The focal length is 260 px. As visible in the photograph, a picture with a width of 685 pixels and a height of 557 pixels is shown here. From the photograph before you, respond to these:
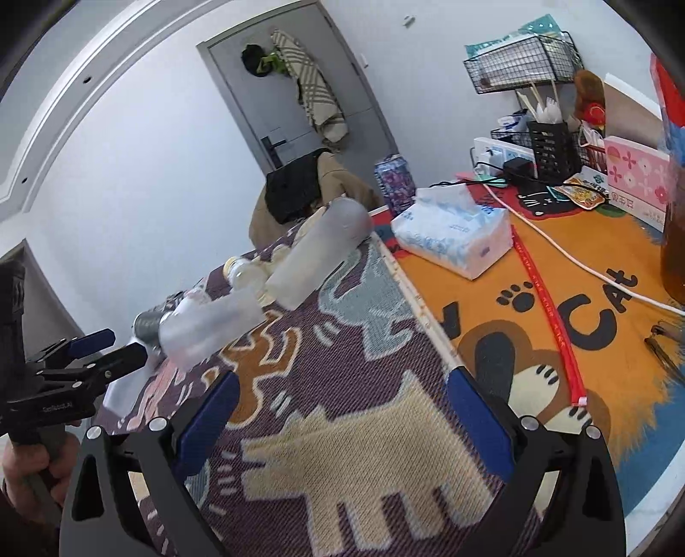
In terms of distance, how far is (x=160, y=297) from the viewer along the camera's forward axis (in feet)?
5.968

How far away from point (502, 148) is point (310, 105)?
1295 mm

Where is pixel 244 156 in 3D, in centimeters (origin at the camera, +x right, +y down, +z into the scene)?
(-64.5, -90.3, 147.9)

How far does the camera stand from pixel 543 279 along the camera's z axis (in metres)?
0.217

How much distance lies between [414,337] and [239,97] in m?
1.816

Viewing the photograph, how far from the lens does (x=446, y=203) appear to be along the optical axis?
0.272 m

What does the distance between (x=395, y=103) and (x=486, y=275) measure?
144.2cm

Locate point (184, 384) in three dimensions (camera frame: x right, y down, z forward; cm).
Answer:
(-24.2, 13.9, 33.4)

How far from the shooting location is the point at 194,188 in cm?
150.1

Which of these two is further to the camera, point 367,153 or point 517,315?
point 367,153

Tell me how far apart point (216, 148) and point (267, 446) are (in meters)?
1.801

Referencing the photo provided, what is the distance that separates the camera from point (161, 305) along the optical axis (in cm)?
175.7

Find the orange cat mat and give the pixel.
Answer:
(578,309)

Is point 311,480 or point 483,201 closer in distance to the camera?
point 311,480

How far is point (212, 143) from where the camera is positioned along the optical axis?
138.4cm

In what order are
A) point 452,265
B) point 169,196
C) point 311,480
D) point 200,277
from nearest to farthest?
point 311,480 < point 452,265 < point 169,196 < point 200,277

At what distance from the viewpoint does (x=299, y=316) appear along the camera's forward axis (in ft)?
1.139

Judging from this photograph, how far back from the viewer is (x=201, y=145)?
1366mm
